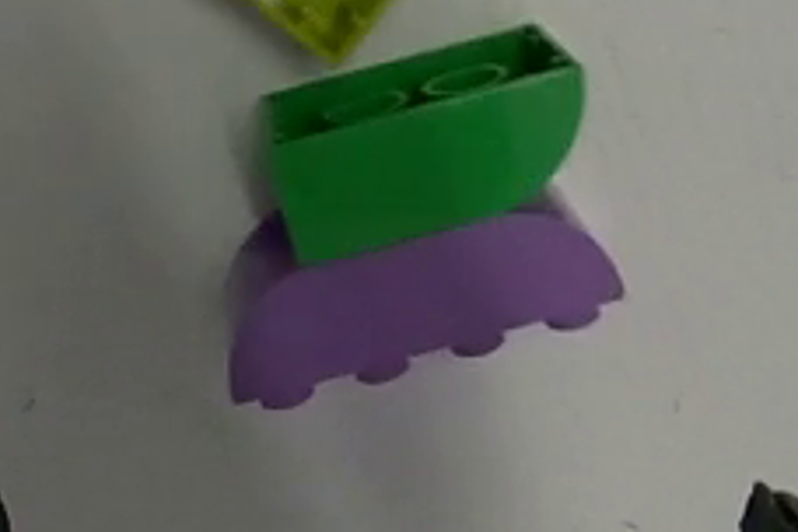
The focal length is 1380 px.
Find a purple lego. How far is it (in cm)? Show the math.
Pixel: (351, 316)
Edge pixels: (237, 314), (622, 289)
Size in pixels = √((622 - 237)² + (314 - 289)²) = 386 px
Actual size ≈ 5.9 cm
Distance = focal length · actual size / size in pixels = 1380 · 5.9 / 386 = 21.1 cm
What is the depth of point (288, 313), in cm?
20.8
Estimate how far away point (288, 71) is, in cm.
22.3
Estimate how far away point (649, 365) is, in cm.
25.4
